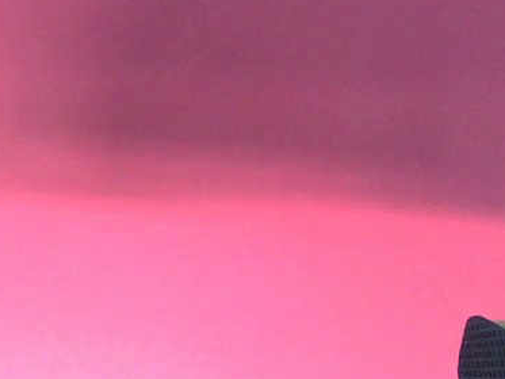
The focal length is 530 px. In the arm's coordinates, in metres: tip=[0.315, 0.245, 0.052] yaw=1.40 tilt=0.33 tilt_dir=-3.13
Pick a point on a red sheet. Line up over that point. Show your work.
Red sheet: pixel (240, 229)
Where the gripper would land: (218, 259)
Offset right in the picture: about 0.006 m
Offset up in the picture: about 0.008 m
Picture right, in the arm's axes = (cos(yaw), sin(yaw)) = (cos(1.40), sin(1.40)) = (0.170, 0.985)
Picture up, in the arm's axes = (-sin(yaw), cos(yaw)) = (-0.985, 0.170)
Move = offset right * picture right + offset up * picture up = 0.006 * (0.170, 0.985) + 0.008 * (-0.985, 0.170) = (-0.007, 0.007) m
Goal = tip + move = (0.315, 0.245) + (-0.007, 0.007) = (0.308, 0.252) m
Distance to move = sqrt((-0.007)^2 + 0.007^2) = 0.010 m
Lined up before the move (within 0.02 m)? 0.010 < 0.02, so yes
